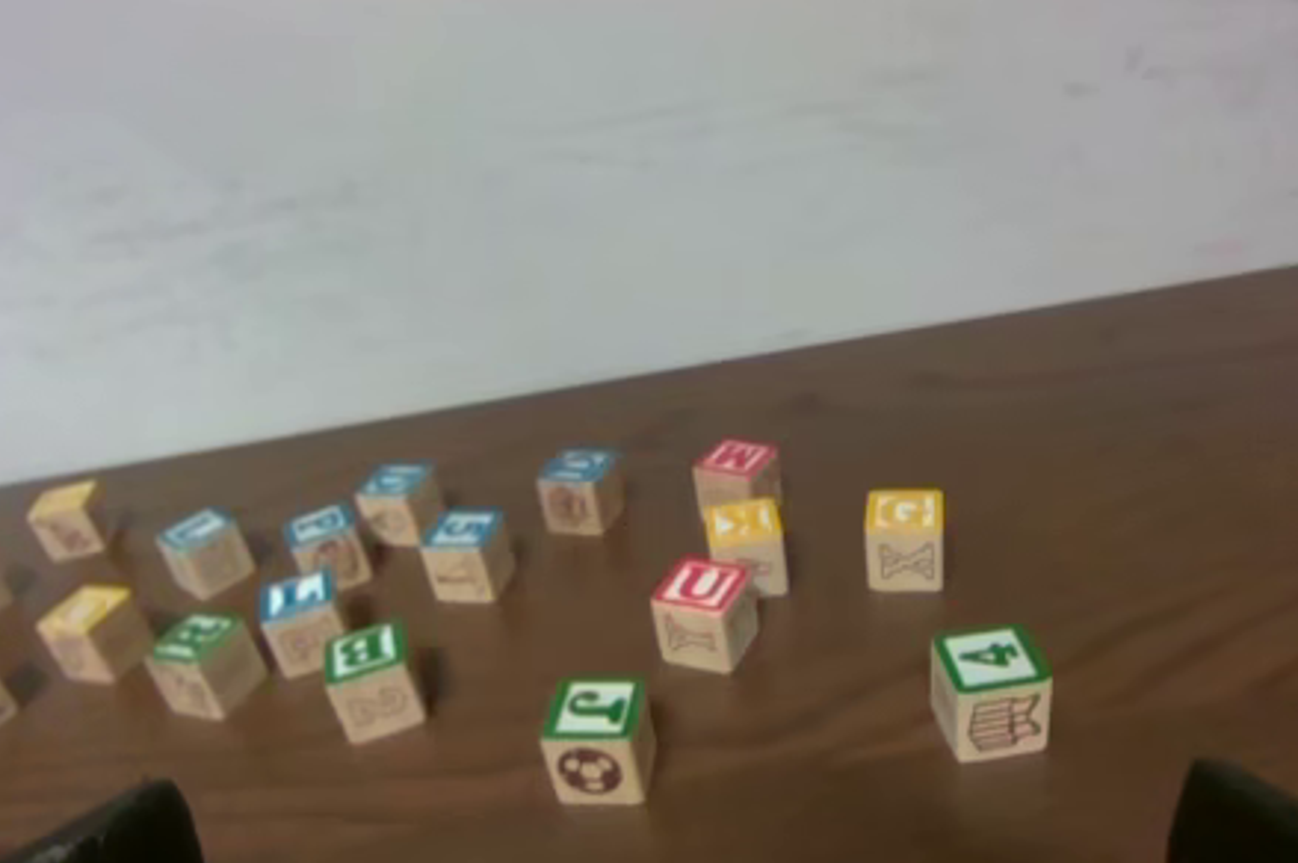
> Edge to edge, how wide is the cube at (368, 654)?
A) 1.7 centimetres
B) 3.0 centimetres
B)
> Find the distance between the cube at (368, 654) and the camera.
A) 17.5 centimetres
B) 36.2 centimetres
C) 74.7 centimetres
B)
